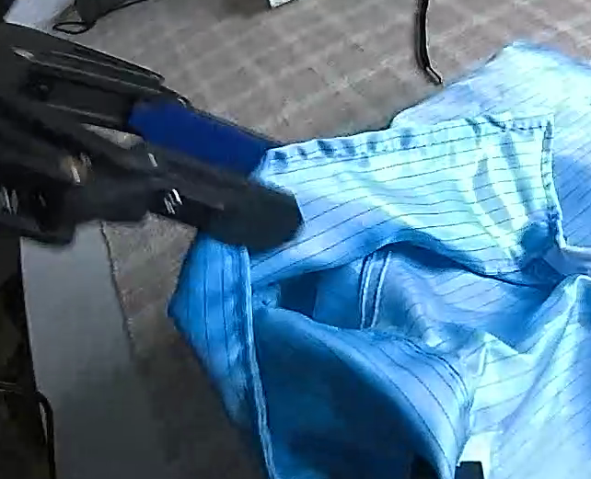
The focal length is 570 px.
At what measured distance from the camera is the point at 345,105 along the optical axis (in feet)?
1.41

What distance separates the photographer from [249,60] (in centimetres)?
52.6

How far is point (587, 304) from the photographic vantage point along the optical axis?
7.48 inches

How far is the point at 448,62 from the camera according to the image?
0.42 metres

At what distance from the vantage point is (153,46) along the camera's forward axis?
2.070 ft

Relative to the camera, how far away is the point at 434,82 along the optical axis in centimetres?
41.2

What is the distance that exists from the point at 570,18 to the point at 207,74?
0.33 meters

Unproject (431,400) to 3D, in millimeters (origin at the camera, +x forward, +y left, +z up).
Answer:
(129, -32, -38)

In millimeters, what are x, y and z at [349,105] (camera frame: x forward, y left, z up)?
(429, -38, 104)

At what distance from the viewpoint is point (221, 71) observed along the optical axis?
1.740 feet

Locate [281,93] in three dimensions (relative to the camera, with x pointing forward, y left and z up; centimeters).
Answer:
(47.0, 1.6, 12.3)

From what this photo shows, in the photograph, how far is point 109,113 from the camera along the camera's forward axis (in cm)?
21.3

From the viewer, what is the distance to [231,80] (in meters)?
0.51
